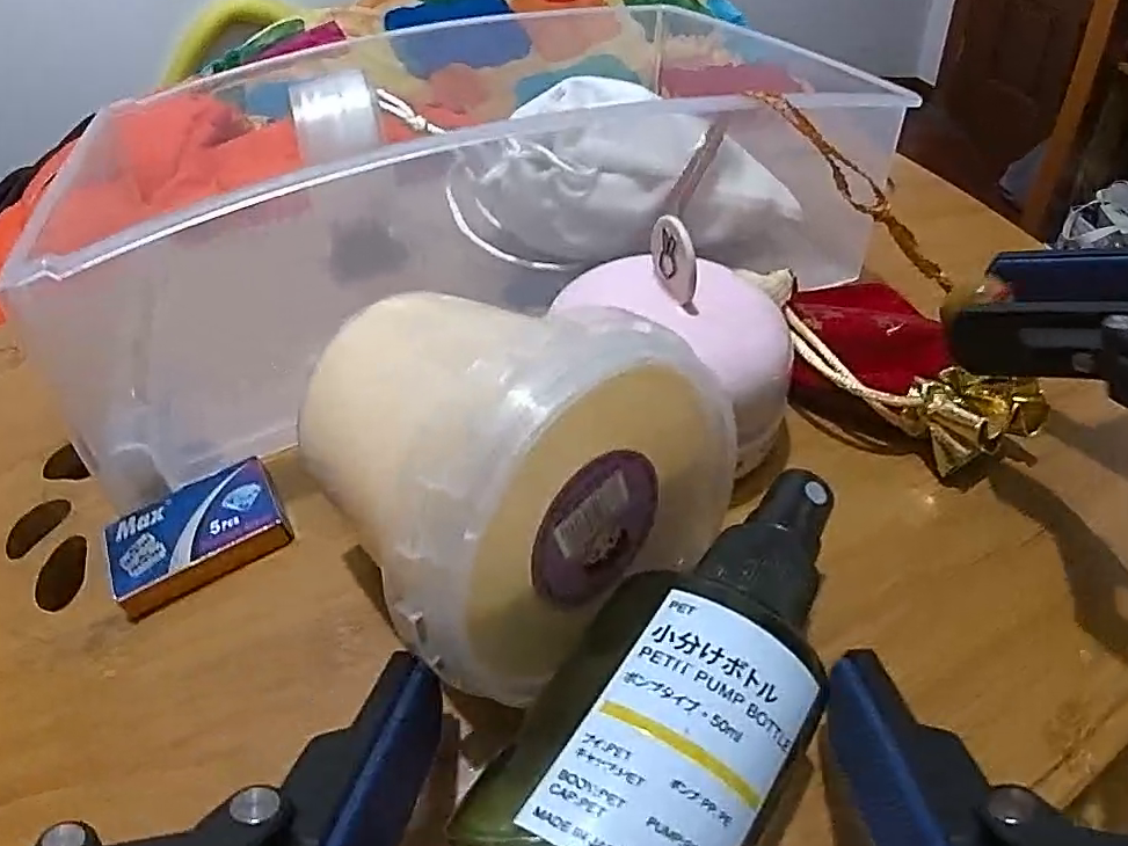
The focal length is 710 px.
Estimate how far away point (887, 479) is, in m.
0.18
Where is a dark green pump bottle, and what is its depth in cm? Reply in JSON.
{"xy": [661, 753], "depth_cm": 8.6}
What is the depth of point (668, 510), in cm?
13.1
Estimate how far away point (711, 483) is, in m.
0.14
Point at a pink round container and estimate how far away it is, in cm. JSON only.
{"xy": [696, 311], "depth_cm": 15.5}
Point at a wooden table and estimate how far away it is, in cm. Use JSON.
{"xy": [93, 728], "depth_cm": 11.9}
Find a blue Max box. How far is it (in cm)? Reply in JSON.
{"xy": [196, 531], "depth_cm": 14.8}
